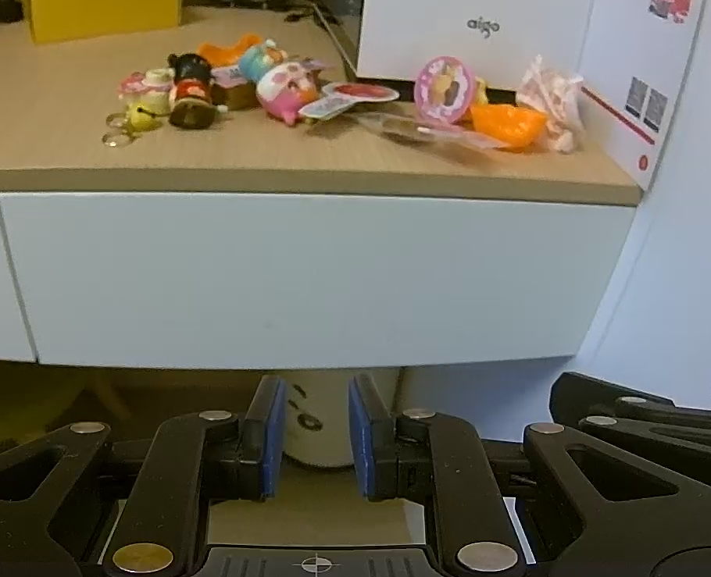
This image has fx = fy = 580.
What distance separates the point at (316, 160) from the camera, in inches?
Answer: 15.6 inches or so.
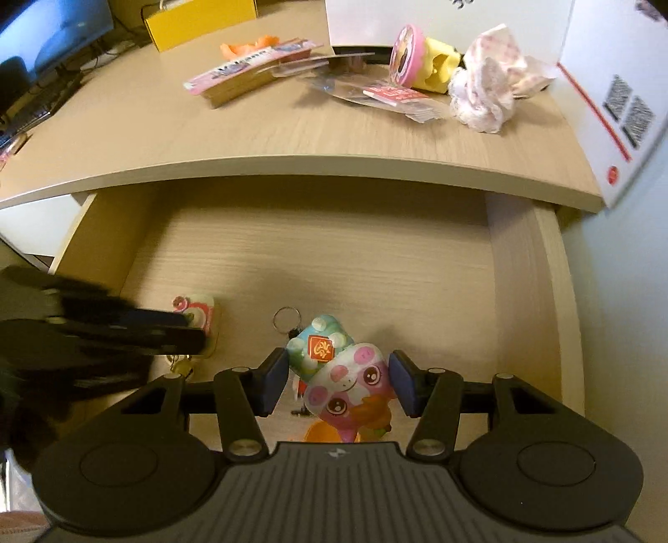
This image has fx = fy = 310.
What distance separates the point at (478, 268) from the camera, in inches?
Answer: 11.0 inches or so.
